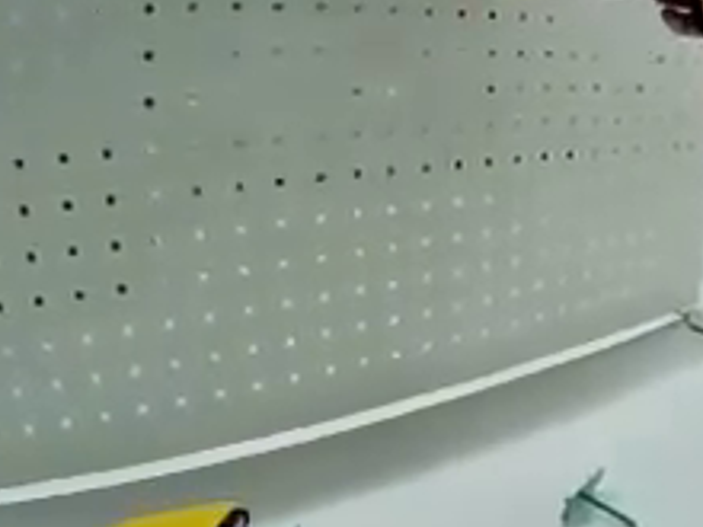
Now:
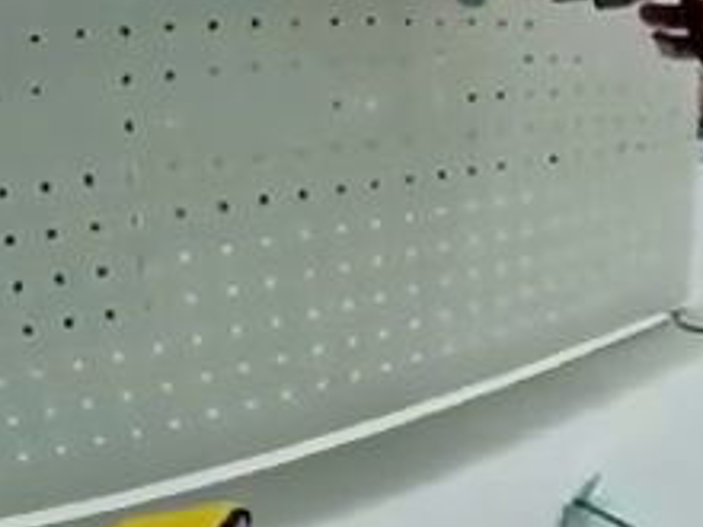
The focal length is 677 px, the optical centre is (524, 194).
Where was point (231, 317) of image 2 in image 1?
[243, 297]
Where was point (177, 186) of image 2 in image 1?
[194, 165]
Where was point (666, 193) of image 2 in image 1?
[681, 194]
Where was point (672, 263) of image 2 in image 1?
[685, 264]
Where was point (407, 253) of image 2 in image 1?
[421, 242]
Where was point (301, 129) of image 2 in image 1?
[321, 113]
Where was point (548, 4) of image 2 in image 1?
out of view
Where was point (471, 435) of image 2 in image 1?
[477, 426]
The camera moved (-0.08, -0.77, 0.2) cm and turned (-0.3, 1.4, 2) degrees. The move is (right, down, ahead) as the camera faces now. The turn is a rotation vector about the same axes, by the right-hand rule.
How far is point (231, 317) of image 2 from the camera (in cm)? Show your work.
Same point in image 1: (243, 297)
Lens distortion: too large to triangulate
Estimated depth ≈ 37.7 cm
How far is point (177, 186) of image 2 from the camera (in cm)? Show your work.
Same point in image 1: (194, 165)
Lens distortion: too large to triangulate
Estimated depth ≈ 34.5 cm
